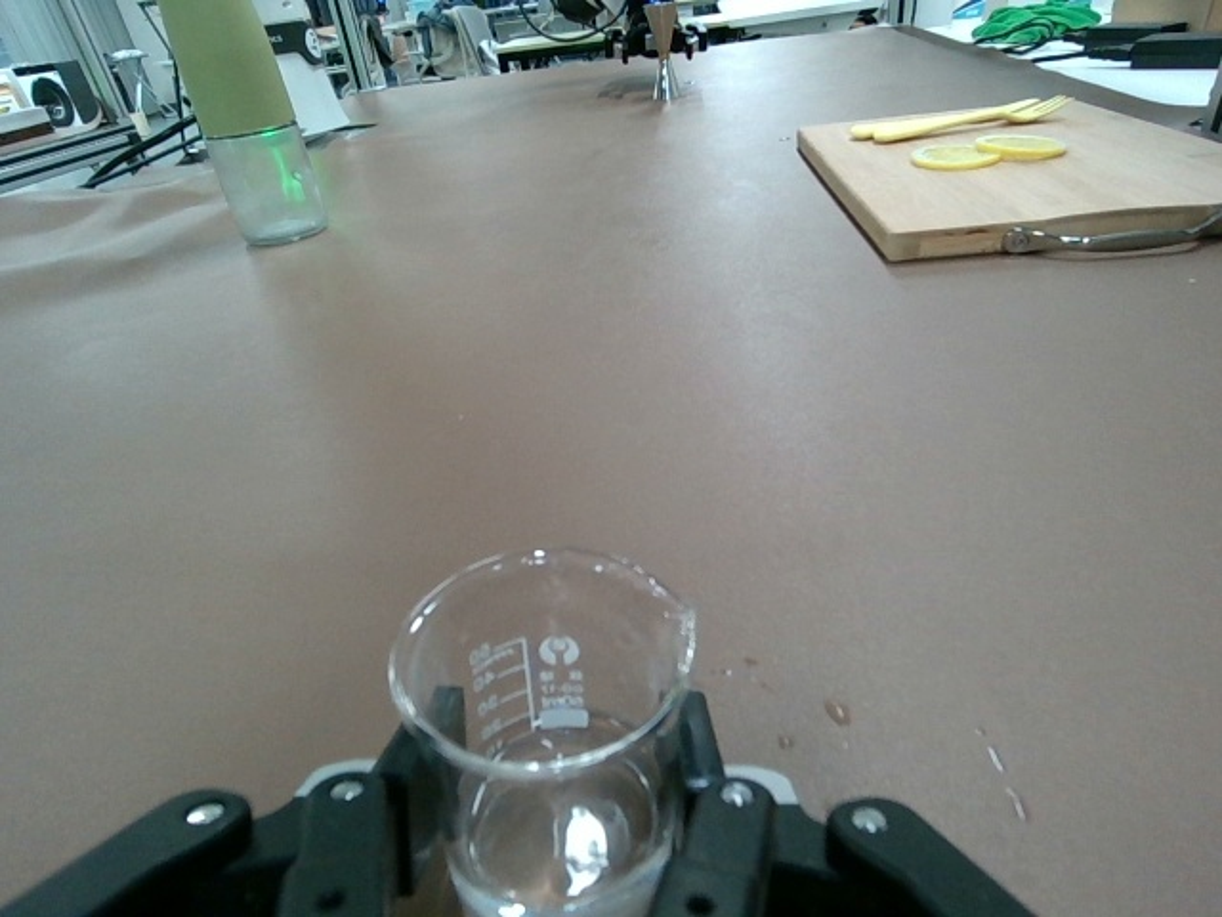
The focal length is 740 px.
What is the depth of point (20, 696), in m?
0.204
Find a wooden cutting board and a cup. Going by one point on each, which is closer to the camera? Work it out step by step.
Wooden cutting board: pixel (1131, 172), depth ≈ 43.8 cm
Cup: pixel (541, 667), depth ≈ 15.8 cm
Comparison: 15.8 < 43.8
Closer: cup
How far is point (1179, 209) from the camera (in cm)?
38.2
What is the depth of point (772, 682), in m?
0.178
